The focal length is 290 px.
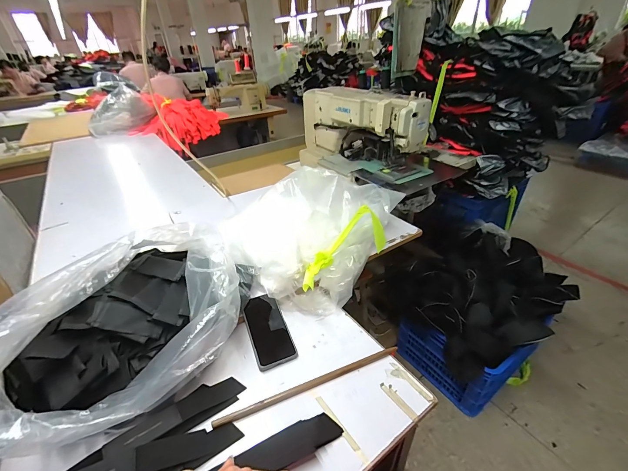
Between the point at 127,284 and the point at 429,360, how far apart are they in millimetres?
1163

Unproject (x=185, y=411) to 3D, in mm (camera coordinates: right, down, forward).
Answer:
(-210, 289, 482)

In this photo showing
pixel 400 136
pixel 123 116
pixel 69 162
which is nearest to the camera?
pixel 400 136

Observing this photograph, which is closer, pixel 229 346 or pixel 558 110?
pixel 229 346

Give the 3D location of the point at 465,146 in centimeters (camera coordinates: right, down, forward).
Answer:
(81.5, -48.1, 158.3)

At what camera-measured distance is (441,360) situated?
3.874 ft

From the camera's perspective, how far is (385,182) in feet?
3.37

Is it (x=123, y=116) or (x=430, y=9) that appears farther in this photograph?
(x=123, y=116)

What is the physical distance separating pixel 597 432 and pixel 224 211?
157.8 cm

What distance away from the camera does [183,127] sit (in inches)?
85.80

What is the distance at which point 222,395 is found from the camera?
0.52 meters

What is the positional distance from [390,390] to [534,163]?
154.6 centimetres

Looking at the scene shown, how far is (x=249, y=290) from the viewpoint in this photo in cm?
67.4

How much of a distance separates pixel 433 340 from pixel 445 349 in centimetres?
6.6

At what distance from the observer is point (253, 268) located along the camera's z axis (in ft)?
2.27

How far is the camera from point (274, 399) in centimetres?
51.0

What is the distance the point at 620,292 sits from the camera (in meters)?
1.50

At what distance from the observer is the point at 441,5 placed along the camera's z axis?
1426 mm

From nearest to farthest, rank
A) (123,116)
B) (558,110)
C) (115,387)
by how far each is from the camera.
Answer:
1. (115,387)
2. (558,110)
3. (123,116)

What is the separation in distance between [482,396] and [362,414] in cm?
85.4

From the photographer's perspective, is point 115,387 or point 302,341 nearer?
point 115,387

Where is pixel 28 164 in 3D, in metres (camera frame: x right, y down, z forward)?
(-1.651, -0.411, 1.700)

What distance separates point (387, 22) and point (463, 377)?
1978 mm
